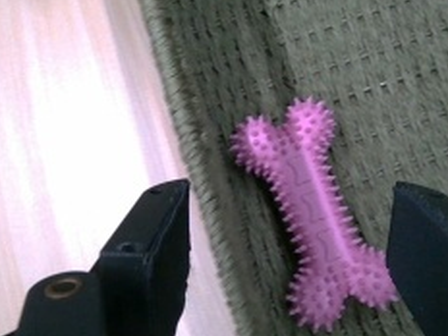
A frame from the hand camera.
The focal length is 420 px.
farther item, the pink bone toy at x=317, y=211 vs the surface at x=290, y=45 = The surface at x=290, y=45
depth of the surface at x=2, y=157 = 11.1 in
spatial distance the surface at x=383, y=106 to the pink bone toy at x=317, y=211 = 3.3 in
